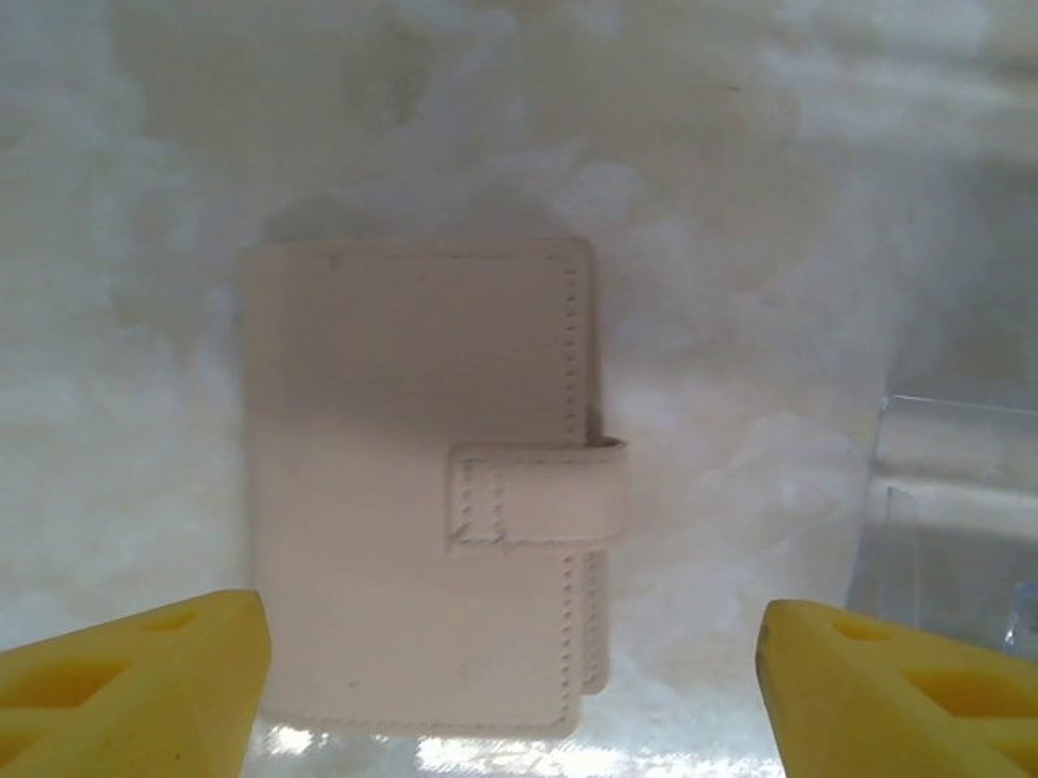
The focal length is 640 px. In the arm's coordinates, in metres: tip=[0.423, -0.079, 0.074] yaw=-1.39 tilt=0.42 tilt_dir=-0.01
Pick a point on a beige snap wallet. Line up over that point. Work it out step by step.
Beige snap wallet: at (419, 483)
Where the gripper would land: (498, 552)
Gap right in the image ≈ -0.016 m
Gap up in the image ≈ 0.014 m
Image right, in the arm's axes = (cos(yaw), sin(yaw)) = (cos(-1.39), sin(-1.39)) = (0.180, -0.984)
Image up, in the arm's axes = (-sin(yaw), cos(yaw)) = (0.984, 0.180)
Move = gap right × image right + gap up × image up = -0.016 × (0.180, -0.984) + 0.014 × (0.984, 0.180) = (0.011, 0.018) m
New position = tip + move = (0.423, -0.079) + (0.011, 0.018) = (0.434, -0.061) m
Length of the move = √(0.011² + 0.018²) = 0.021 m
Lined up before the move (within 0.02 m)? 0.021 ≥ 0.02, so no
